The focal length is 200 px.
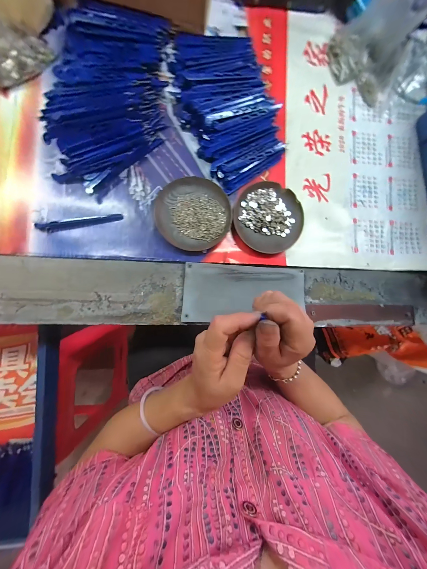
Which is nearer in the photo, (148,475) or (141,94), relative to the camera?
(148,475)

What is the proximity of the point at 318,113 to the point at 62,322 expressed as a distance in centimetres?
55.1

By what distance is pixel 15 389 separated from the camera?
43.9 centimetres

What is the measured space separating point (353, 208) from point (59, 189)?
490 mm

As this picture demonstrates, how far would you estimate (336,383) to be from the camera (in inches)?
49.53

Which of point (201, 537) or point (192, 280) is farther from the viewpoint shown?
point (192, 280)

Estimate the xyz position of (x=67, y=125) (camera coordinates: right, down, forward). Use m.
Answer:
(-0.205, -0.223, 0.279)

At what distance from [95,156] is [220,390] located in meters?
0.365

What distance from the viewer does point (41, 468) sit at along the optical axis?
0.382m

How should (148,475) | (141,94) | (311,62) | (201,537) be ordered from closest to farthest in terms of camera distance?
1. (201,537)
2. (148,475)
3. (141,94)
4. (311,62)

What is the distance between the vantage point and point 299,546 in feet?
0.500

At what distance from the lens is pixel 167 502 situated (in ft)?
0.567

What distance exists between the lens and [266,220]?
319 millimetres

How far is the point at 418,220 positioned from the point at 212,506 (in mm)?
533

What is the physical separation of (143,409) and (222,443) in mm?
113

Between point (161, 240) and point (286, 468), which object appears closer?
point (286, 468)

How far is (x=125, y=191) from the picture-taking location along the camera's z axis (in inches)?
12.48

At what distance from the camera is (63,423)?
474mm

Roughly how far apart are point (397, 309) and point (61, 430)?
751 mm

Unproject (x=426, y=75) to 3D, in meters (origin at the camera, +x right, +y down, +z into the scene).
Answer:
(0.361, -0.355, 0.338)

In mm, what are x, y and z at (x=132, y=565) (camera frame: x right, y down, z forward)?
(-57, 197, 139)

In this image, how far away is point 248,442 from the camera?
0.806 feet

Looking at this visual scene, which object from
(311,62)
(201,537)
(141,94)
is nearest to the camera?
(201,537)
